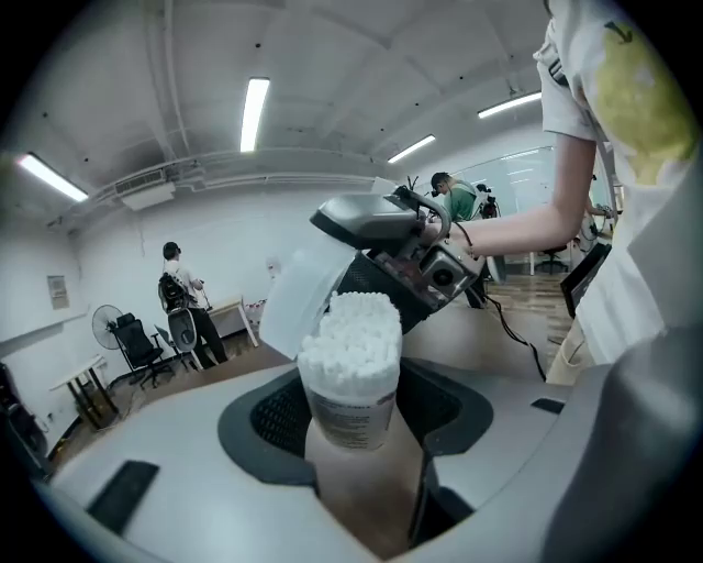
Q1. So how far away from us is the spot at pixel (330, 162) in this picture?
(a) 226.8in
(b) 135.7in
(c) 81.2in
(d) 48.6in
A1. (b) 135.7in

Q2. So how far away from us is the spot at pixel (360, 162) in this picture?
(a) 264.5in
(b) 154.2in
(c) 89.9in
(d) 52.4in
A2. (b) 154.2in

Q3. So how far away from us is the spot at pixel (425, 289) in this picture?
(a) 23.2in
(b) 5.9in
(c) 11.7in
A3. (b) 5.9in

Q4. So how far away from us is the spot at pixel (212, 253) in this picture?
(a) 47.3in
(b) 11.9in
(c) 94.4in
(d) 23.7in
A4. (c) 94.4in

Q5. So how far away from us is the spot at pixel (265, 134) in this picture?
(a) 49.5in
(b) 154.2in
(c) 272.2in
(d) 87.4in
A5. (d) 87.4in

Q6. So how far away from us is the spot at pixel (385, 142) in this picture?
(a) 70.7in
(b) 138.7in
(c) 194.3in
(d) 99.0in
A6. (b) 138.7in

